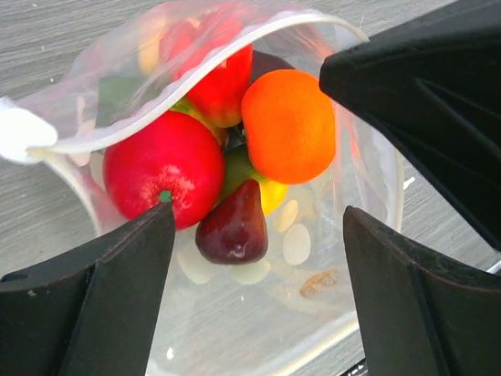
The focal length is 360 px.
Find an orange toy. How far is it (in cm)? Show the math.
Pixel: (287, 115)
Edges: (280, 69), (299, 183)
Apparent size = √((299 - 280)² + (183 - 69)²) = 116 px
Actual size ≈ 7.4 cm
Distance from the camera = focal length × actual size / apparent size = 360 × 7.4 / 116 = 23.0 cm
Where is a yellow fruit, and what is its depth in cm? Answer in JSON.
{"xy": [239, 167], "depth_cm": 26.8}
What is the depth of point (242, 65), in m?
0.243
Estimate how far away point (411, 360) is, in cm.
8.2
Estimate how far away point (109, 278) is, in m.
0.086
